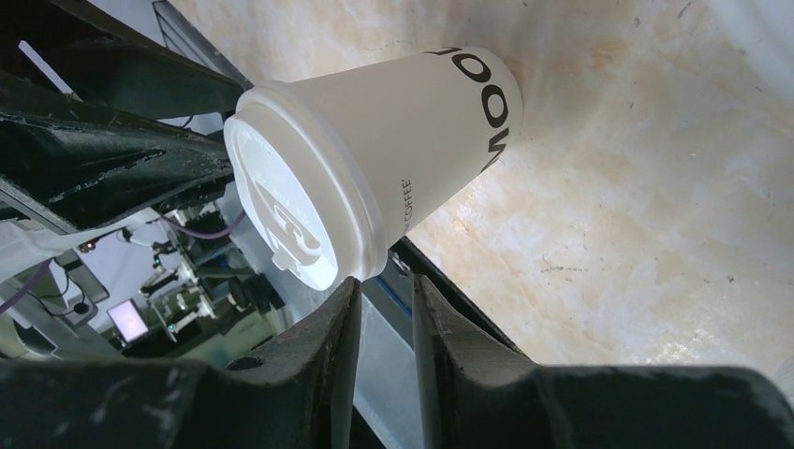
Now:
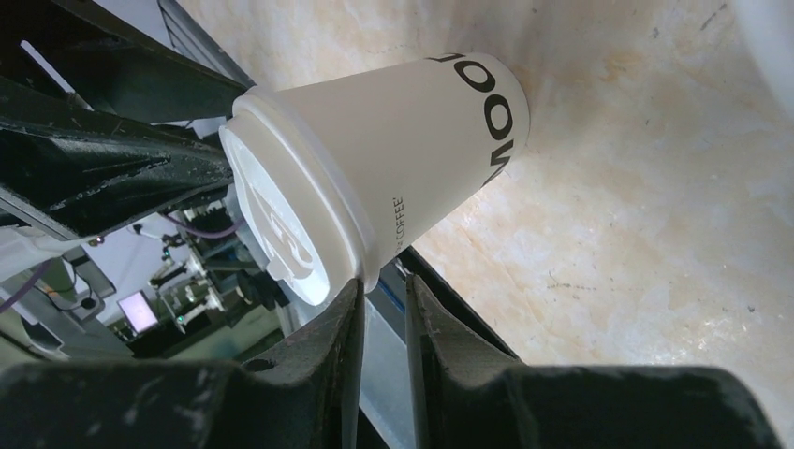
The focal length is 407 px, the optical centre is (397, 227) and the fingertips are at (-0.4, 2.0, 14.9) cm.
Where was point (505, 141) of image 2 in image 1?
[501, 129]
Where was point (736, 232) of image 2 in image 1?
[715, 206]
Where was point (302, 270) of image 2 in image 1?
[308, 258]
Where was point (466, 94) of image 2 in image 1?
[465, 84]
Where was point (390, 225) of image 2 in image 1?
[399, 207]
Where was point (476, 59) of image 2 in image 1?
[472, 52]
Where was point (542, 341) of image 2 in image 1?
[536, 326]
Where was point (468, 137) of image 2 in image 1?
[466, 123]
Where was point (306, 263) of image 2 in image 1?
[312, 250]
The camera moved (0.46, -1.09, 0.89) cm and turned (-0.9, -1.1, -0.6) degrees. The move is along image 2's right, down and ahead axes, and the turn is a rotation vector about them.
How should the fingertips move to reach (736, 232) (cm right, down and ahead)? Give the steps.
In image 1: (715, 206)
Lens distortion: small
Corrected for the turn = (715, 206) rotated by (0.9, 1.1, 0.6) degrees = (728, 203)
Shift in y = 203 - 232 = -29 px
Pixels from centre = 203 - 227 = -24 px
Depth = (focal length · move down - pixels from centre · move ahead) / shift = (407 · (-1.09) - (-24) · 0.89) / (-29) = (-443.63 - (-21.36)) / (-29) = -422.27 / (-29) = 14.6 cm
Right of the camera ≈ 12.4 cm
Down from the camera ≈ 0.2 cm
From the fingertips = (right, down, depth) - fingertips = (12.4, 0.2, 14.6) - (-0.4, 2.0, 14.9) = (12.8, -1.8, -0.3) cm
Would closing now pinch that exact spot? no
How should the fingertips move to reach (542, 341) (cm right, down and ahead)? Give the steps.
In image 1: (536, 326)
Lens distortion: small
Corrected for the turn = (536, 326) rotated by (0.9, 1.1, 0.6) degrees = (543, 321)
Shift in y = 321 - 341 = -20 px
Pixels from centre = 321 - 227 = 94 px
Depth = (focal length · move down - pixels from centre · move ahead) / shift = (407 · (-1.09) - 94 · 0.89) / (-20) = (-443.63 - 83.66) / (-20) = -527.29 / (-20) = 26.4 cm
Right of the camera = (x - centre x) · depth / focal length = (542 - 397) · 26.4 / 407 = 9.4 cm
Down from the camera = (y - centre y) · depth / focal length = (341 - 227) · 26.4 / 407 = 7.4 cm
From the fingertips = (right, down, depth) - fingertips = (9.4, 7.4, 26.4) - (-0.4, 2.0, 14.9) = (9.8, 5.4, 11.5) cm
Would closing now pinch that exact spot? no
